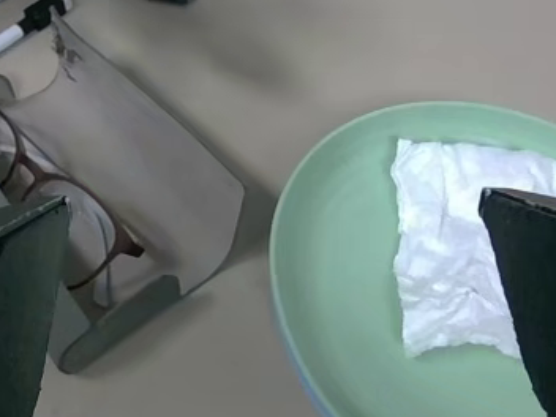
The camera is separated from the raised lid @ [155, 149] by 11.9 inches.
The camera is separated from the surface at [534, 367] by 3.7 inches.
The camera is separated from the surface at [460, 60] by 14.4 inches.
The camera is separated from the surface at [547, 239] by 3.6 inches.
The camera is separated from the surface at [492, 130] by 12.5 inches.
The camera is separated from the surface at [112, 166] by 11.6 inches.
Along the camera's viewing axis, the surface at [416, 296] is 10.6 inches out.
